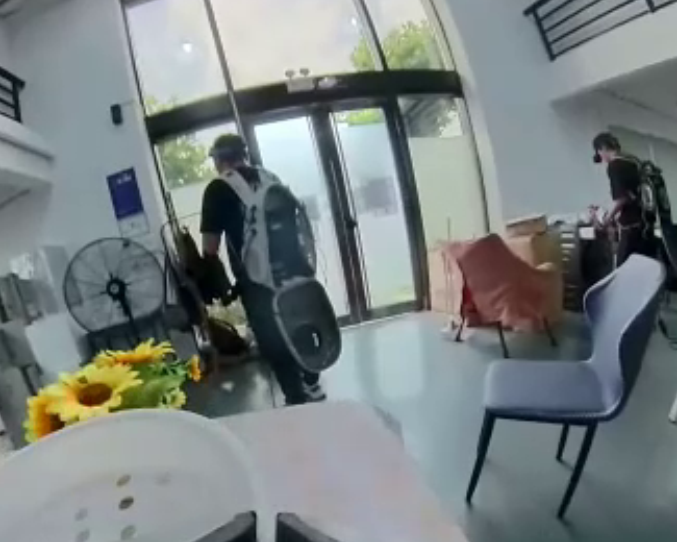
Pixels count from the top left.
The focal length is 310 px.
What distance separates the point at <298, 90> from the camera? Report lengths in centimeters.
322.1 cm

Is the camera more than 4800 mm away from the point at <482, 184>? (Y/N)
N

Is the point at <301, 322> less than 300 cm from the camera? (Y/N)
Y

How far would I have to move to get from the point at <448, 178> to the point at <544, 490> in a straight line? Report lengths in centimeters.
331.3 cm

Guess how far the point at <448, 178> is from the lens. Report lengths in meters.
3.680 m

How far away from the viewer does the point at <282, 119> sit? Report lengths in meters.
3.229 m

